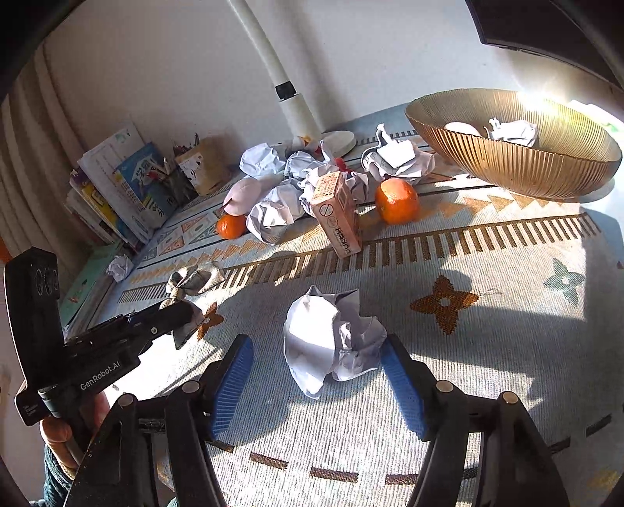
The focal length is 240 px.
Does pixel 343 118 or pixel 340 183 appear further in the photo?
pixel 343 118

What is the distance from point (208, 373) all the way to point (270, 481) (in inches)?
3.32

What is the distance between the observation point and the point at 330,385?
13.2cm

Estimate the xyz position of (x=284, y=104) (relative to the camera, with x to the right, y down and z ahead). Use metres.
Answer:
(-0.052, -0.300, 0.340)

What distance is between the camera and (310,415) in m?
0.124

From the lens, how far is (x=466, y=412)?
5.7 centimetres

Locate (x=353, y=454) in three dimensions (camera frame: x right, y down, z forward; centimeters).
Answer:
(2.0, 9.3, 10.0)

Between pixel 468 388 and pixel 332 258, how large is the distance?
14.4cm

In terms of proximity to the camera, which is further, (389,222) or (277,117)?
(277,117)

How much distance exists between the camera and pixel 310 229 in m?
0.242

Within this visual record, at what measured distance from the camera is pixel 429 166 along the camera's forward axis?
0.662 feet

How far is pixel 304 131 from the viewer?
1.243 ft

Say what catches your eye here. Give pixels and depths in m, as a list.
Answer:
- patterned rug (507, 351): 0.099 m
- crumpled paper ball (332, 345): 0.098 m

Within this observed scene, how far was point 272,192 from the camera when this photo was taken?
0.748 feet

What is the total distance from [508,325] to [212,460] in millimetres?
211

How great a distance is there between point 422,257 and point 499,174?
96mm

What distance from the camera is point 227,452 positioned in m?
0.121

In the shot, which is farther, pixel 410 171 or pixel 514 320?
pixel 410 171
